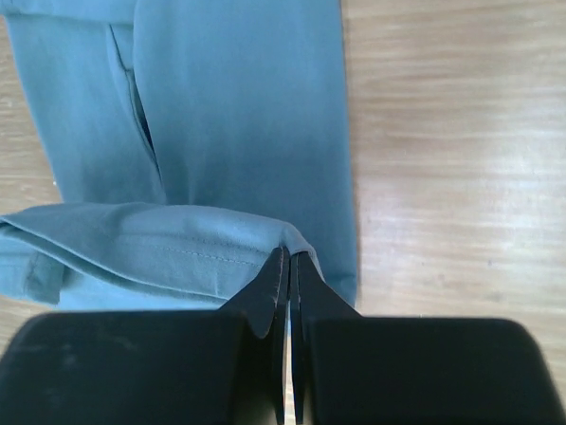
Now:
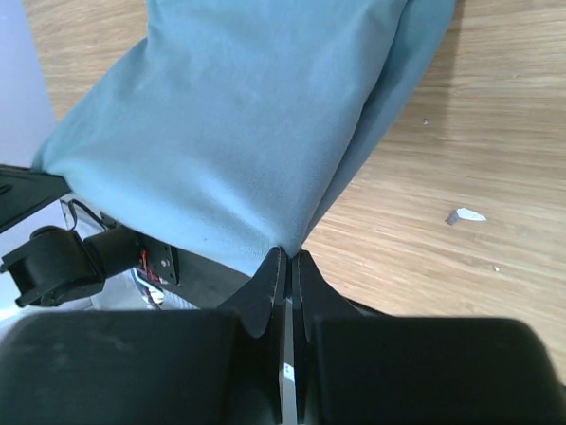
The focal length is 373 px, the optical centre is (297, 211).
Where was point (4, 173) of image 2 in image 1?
out of view
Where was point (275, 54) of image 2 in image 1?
hidden
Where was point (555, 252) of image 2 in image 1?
out of view
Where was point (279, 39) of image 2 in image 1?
hidden
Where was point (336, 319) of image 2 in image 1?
on the gripper
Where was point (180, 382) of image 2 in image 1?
on the gripper
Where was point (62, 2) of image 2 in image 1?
out of view
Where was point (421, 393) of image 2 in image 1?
on the gripper
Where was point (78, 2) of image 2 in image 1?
out of view
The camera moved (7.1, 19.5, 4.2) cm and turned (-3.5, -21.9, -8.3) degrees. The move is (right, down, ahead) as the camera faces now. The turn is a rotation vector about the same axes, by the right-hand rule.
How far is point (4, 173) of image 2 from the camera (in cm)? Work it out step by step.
In image 1: out of view, so can't triangulate
Depth by eye ≈ 25.5 cm
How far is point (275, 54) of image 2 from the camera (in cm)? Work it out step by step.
In image 1: hidden, so can't triangulate
Depth by eye ≈ 23.8 cm
